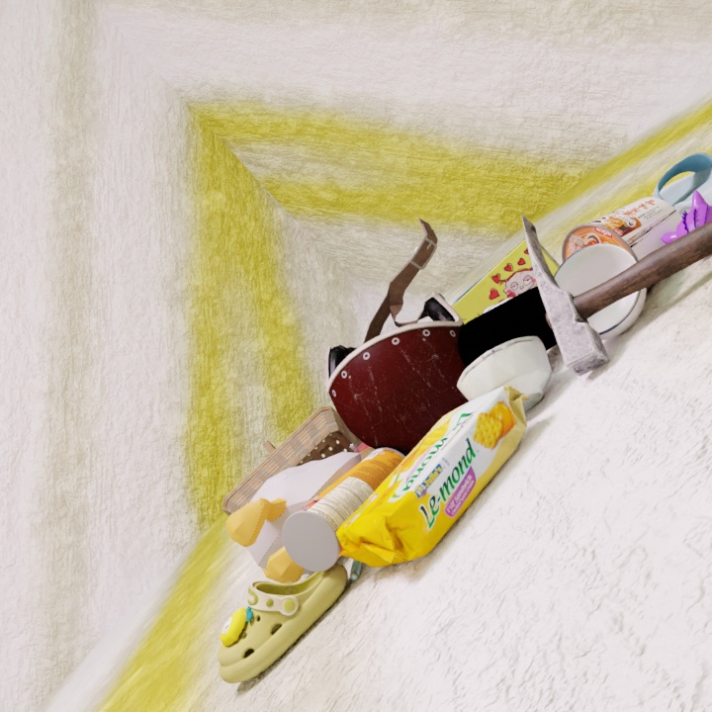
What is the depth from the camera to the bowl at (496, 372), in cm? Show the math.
Edges: (460, 374), (551, 374)
Actual size parallel to the image plane ≈ 10.9 cm
Size in the image = 551 - 460 = 91 px
Focal length ≈ 910 px
Distance = focal length × actual size / size in the image = 910 × 10.9 / 91 = 109.0 cm
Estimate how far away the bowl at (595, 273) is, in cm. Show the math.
Edges: (578, 251), (634, 323)
Actual size parallel to the image plane ≈ 10.8 cm
Size in the image = √((634 - 578)² + (323 - 251)²) = 91 px
Distance = focal length × actual size / size in the image = 910 × 10.8 / 91 = 108.0 cm
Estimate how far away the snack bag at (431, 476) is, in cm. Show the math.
Edges: (520, 394), (362, 562)
Actual size parallel to the image plane ≈ 25.6 cm
Size in the image = √((520 - 362)² + (562 - 394)²) = 231 px
Distance = focal length × actual size / size in the image = 910 × 25.6 / 231 = 100.8 cm
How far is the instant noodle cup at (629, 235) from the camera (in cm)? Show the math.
Edges: (556, 273), (680, 220)
Actual size parallel to the image plane ≈ 17.0 cm
Size in the image = √((680 - 556)² + (273 - 220)²) = 135 px
Distance = focal length × actual size / size in the image = 910 × 17.0 / 135 = 114.6 cm
